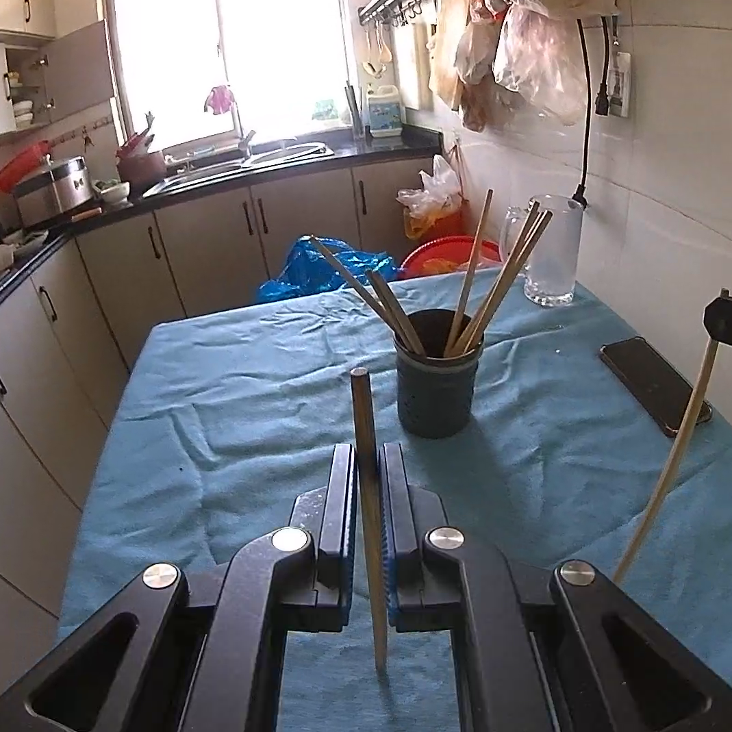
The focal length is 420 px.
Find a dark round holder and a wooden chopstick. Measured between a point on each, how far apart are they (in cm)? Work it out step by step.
Dark round holder: pixel (433, 386), depth ≈ 36.1 cm
Wooden chopstick: pixel (475, 250), depth ≈ 39.1 cm
Difference across the image ≈ 13.6 cm
Depth difference = 39.1 − 36.1 = 3.0 cm
Total distance = √(difference across the image² + depth difference²) = √(13.6² + 3.0²) = 13.9 cm
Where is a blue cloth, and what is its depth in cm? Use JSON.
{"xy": [235, 408], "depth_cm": 45.9}
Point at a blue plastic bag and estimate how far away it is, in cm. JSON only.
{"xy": [308, 274], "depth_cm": 100.7}
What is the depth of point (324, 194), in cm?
142.9
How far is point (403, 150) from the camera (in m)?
1.40
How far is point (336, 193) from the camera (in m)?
1.44
